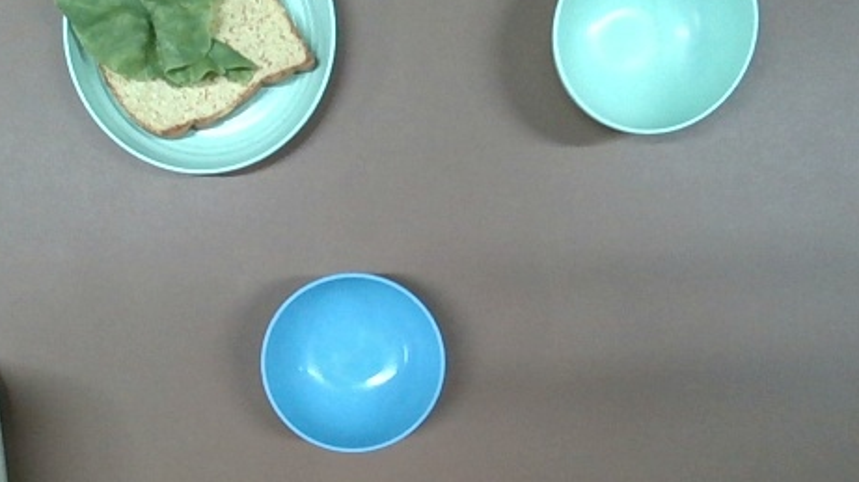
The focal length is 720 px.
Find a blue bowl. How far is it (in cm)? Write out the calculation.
Position in the image: (351, 343)
Edges: (261, 362), (444, 362)
Size in pixels = 444 - 261 = 183 px
Actual size: about 13.8 cm
Distance from the camera = focal length * actual size / size in pixels = 720 * 13.8 / 183 = 54.3 cm
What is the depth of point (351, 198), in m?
0.564
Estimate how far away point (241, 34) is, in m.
0.521
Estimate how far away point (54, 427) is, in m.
0.608
